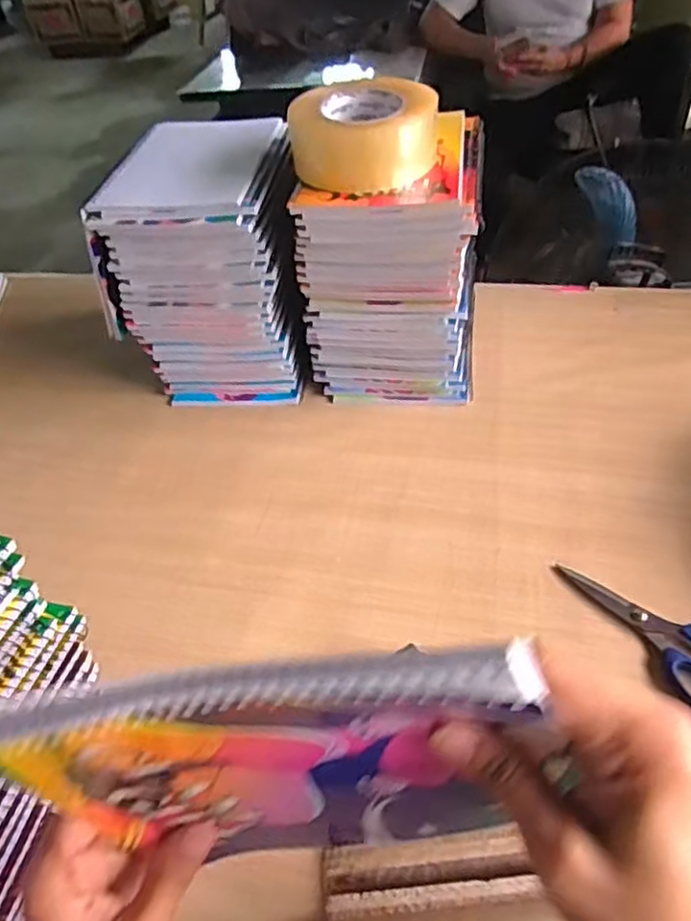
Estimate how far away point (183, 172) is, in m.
0.651
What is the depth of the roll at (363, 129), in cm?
59.2
